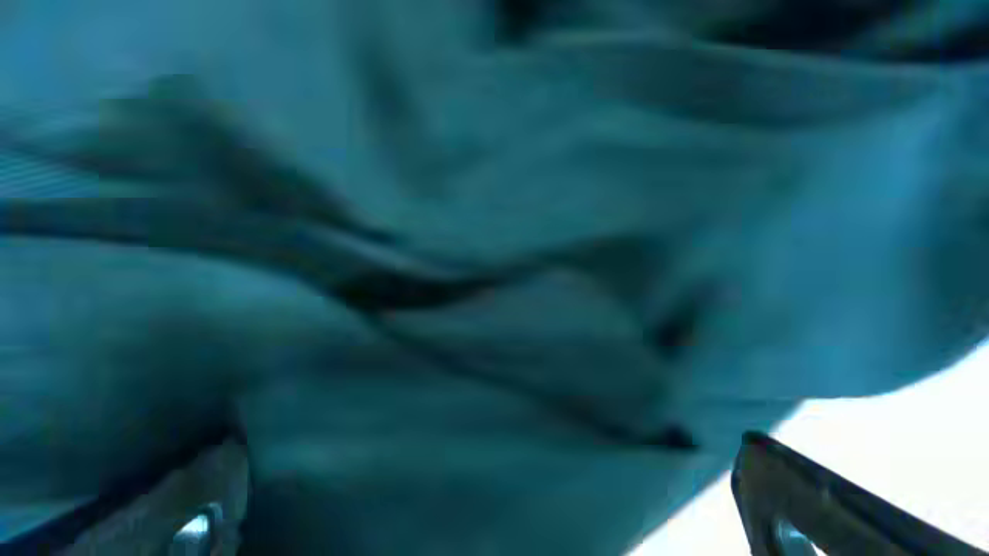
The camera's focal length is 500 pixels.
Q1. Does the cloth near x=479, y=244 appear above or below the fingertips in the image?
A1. above

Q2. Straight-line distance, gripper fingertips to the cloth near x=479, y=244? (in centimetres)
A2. 4.5 centimetres

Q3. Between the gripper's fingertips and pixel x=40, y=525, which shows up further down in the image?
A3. pixel x=40, y=525

